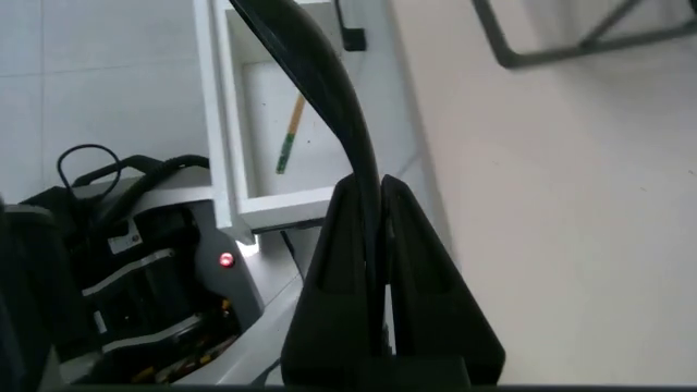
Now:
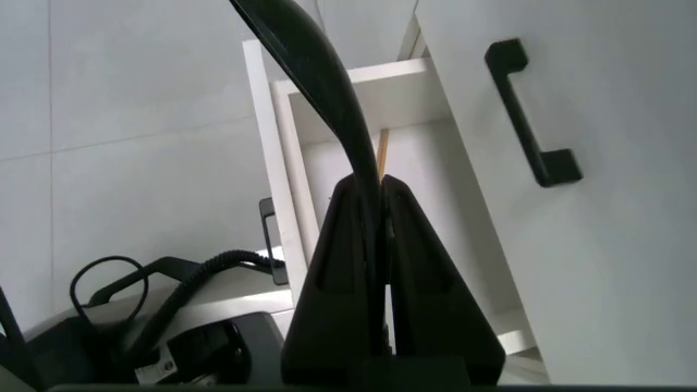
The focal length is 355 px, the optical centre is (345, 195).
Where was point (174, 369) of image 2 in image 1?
[140, 241]
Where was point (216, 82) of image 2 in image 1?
[192, 20]
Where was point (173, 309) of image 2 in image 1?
[140, 192]
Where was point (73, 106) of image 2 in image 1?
[63, 33]
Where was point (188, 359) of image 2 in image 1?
[151, 235]
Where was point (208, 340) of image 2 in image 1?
[168, 221]
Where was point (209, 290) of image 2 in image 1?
[169, 181]
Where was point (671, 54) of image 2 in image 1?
out of view
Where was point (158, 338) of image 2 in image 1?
[126, 212]
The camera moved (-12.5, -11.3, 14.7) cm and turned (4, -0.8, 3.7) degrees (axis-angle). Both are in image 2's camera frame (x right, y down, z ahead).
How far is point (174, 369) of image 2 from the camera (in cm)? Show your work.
Same point in image 1: (140, 241)
Lens distortion: small
With the camera's turn undone = (140, 241) rotated by (-4, 0.8, -3.7) degrees = (148, 279)
Parallax in y = 279 - 369 = -90 px
Pixels from centre = 279 - 195 = 84 px
Depth = (focal length × move down - pixels from centre × move ahead) / parallax = (355 × (-11.3) - 84 × 14.7) / (-90) = (-4011.5 - 1234.8) / (-90) = -5246.3 / (-90) = 58.3 cm
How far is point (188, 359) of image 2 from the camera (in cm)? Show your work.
Same point in image 1: (151, 235)
Lens distortion: small
With the camera's turn undone = (151, 235) rotated by (-4, 0.8, -3.7) degrees = (159, 272)
Parallax in y = 272 - 359 = -87 px
Pixels from centre = 272 - 195 = 77 px
Depth = (focal length × move down - pixels from centre × move ahead) / parallax = (355 × (-11.3) - 77 × 14.7) / (-87) = (-4011.5 - 1131.9) / (-87) = -5143.4 / (-87) = 59.1 cm
